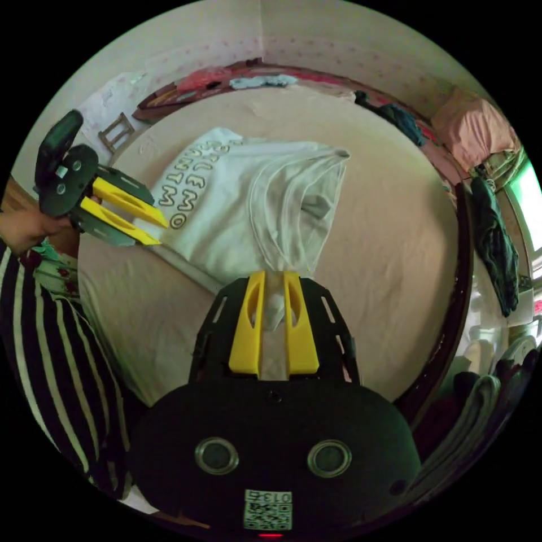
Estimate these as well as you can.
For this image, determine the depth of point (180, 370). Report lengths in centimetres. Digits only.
18.2
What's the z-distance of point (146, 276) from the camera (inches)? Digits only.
8.3
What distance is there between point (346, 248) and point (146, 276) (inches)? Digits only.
12.5
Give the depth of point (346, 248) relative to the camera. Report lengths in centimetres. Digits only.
21.2
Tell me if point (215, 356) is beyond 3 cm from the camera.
yes
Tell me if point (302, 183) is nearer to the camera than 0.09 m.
no
